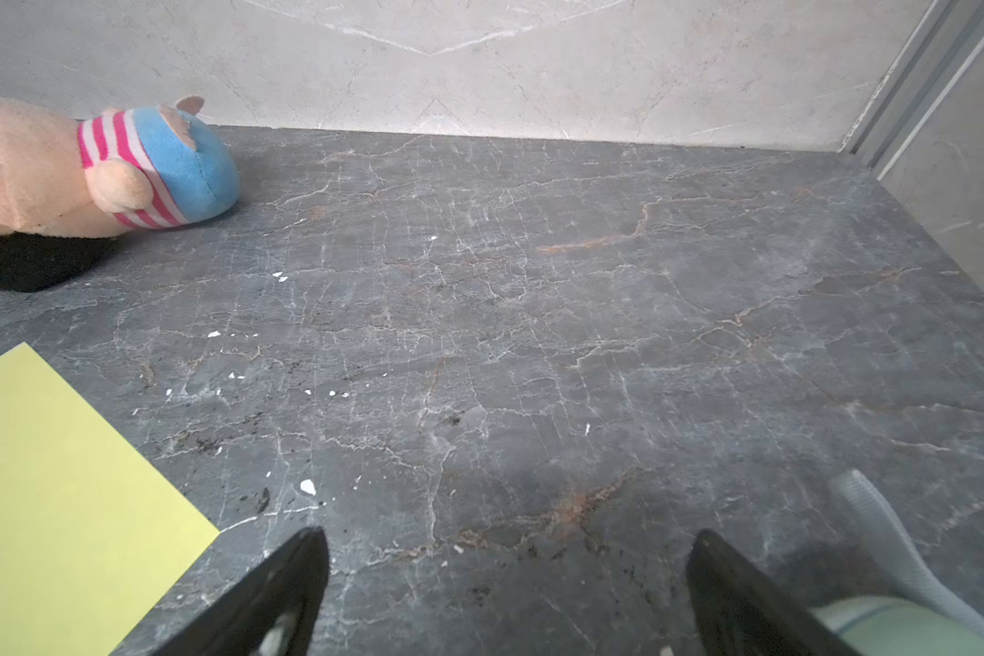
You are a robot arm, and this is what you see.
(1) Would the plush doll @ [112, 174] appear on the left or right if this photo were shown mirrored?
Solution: Right.
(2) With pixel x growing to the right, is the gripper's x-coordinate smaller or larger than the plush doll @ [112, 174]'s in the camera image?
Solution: Larger.
